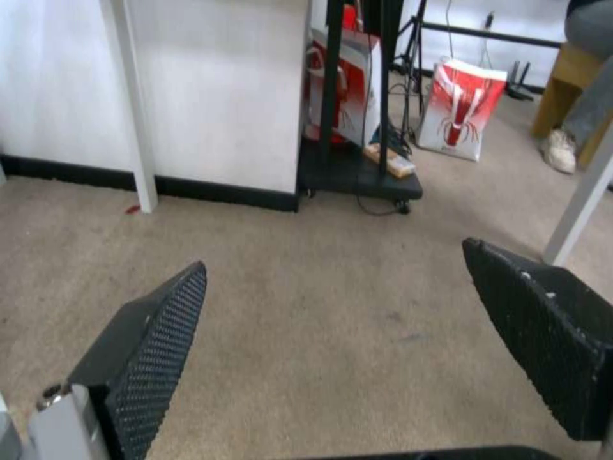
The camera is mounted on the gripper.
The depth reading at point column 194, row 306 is 11.1 cm.
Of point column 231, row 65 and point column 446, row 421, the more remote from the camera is point column 231, row 65.
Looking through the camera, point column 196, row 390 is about 55.7 cm away.
